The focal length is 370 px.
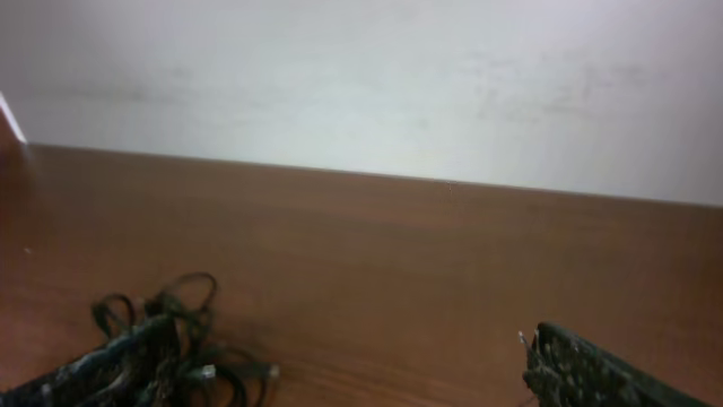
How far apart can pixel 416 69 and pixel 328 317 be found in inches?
15.64

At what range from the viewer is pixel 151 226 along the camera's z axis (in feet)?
1.756

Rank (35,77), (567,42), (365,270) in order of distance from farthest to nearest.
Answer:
(35,77)
(567,42)
(365,270)

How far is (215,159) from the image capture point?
75.6cm

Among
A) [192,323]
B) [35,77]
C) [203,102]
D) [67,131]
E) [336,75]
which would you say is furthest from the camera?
[67,131]

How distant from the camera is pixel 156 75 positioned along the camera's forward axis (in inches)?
27.71

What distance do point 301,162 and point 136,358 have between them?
25.32 inches

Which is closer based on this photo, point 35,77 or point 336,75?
point 336,75

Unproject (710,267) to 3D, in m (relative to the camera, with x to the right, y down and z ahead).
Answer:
(0.410, 0.075, 0.424)

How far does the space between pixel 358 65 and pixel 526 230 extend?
1.176 feet

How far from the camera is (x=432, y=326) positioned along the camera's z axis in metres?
0.360

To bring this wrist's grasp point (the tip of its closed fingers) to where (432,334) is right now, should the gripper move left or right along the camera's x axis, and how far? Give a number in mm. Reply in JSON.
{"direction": "right", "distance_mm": 71}

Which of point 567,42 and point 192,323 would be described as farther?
point 567,42

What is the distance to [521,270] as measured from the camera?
427 mm

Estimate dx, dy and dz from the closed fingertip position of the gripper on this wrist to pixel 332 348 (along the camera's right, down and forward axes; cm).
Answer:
(-2.4, 10.1, 24.5)

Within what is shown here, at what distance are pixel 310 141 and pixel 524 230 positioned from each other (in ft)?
1.293

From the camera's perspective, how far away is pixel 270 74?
0.638 meters

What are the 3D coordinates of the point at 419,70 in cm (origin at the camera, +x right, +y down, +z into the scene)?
(9.6, -20.5, 57.0)

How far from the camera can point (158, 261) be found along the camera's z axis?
1.514 ft

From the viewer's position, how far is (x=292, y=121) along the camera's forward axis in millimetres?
671

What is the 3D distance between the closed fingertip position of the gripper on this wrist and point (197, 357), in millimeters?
301

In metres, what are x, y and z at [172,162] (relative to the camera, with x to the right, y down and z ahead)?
(-0.382, -0.083, 0.750)

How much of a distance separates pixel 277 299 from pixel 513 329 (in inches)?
9.57

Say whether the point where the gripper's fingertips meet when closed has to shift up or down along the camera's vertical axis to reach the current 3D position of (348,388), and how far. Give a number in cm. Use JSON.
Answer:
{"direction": "down", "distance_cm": 12.0}

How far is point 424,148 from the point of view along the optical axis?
62.6cm

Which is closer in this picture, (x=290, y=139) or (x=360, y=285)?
(x=360, y=285)

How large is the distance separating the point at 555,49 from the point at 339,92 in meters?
0.328
